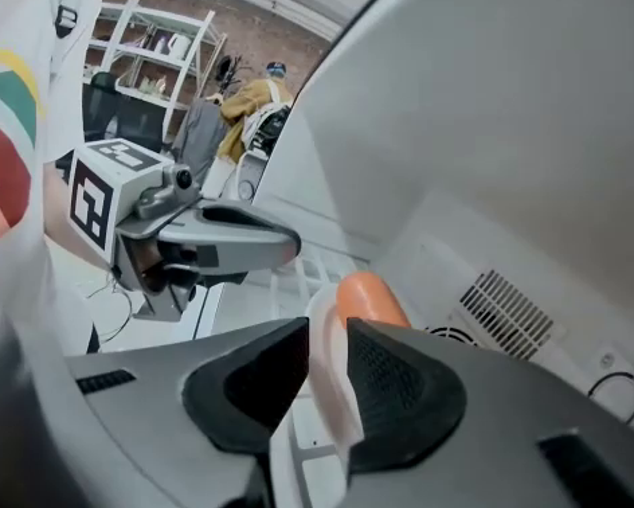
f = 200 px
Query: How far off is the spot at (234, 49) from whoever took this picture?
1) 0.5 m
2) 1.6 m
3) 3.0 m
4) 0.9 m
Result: 2) 1.6 m
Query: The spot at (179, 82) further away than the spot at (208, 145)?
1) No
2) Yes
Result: 1) No
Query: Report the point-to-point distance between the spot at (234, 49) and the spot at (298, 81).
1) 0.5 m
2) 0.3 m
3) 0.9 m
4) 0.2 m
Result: 3) 0.9 m
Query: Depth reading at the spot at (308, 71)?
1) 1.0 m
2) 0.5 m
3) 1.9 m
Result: 3) 1.9 m
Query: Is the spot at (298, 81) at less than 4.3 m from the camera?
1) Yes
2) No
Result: 1) Yes
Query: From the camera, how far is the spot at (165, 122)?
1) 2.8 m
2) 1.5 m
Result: 2) 1.5 m
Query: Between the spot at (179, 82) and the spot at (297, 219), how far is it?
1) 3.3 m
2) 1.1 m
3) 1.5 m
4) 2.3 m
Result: 4) 2.3 m
